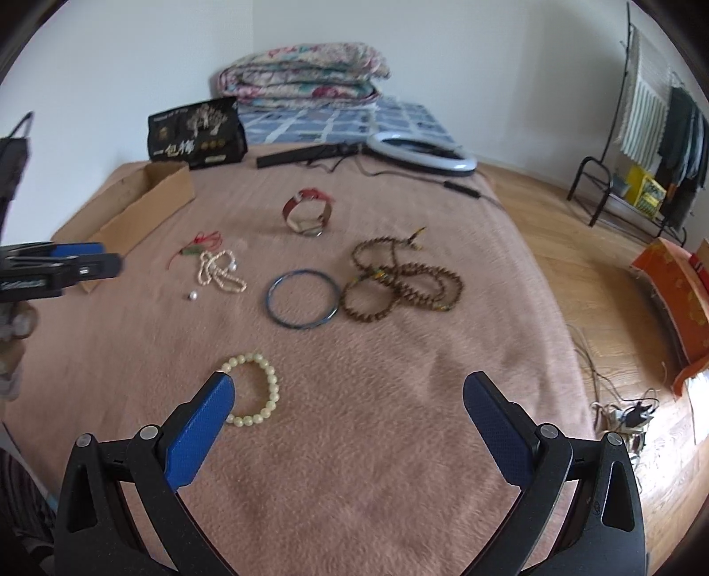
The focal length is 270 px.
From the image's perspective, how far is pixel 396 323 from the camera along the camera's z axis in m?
0.24

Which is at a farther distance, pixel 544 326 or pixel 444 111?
pixel 444 111

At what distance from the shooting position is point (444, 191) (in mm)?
424

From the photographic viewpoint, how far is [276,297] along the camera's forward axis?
255mm

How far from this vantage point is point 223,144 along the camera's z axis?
0.46 meters

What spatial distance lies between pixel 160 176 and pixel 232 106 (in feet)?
0.66

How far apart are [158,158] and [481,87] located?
1.65 metres

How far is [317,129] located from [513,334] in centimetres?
77.7

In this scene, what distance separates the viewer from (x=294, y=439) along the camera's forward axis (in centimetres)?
17.1

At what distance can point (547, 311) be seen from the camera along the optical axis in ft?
0.84

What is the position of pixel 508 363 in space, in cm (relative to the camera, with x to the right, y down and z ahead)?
(14.5, 6.3, 21.3)

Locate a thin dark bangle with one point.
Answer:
[304,298]

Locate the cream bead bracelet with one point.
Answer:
[259,390]

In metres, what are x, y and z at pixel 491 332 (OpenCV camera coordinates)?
(0.137, 0.036, 0.236)

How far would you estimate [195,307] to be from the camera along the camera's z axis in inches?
9.53

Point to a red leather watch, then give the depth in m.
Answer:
[309, 212], 0.357 m

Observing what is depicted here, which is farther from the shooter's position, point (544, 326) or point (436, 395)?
point (544, 326)

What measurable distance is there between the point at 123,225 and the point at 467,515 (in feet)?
1.58

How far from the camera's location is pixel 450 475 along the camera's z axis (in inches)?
6.00

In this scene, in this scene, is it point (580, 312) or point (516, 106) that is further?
point (516, 106)
